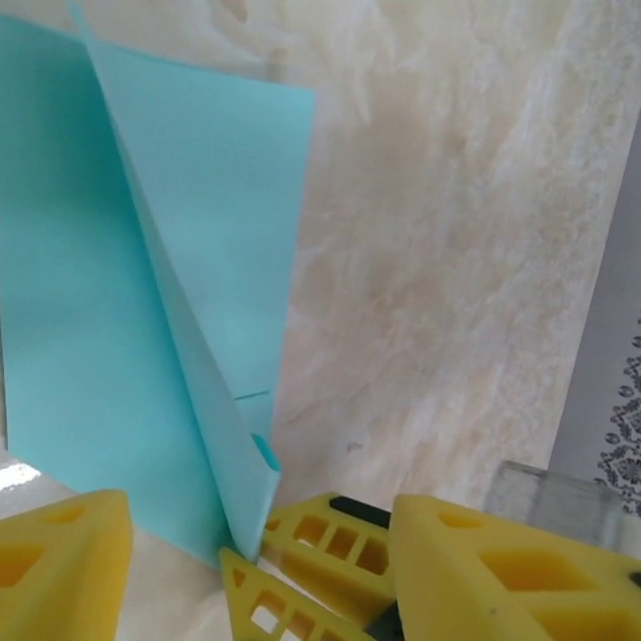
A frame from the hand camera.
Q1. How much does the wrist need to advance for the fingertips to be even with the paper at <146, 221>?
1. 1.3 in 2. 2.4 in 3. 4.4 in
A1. 2.

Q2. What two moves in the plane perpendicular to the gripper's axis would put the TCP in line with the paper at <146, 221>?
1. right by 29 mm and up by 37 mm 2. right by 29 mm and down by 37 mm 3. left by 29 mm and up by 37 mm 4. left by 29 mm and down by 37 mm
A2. 3.

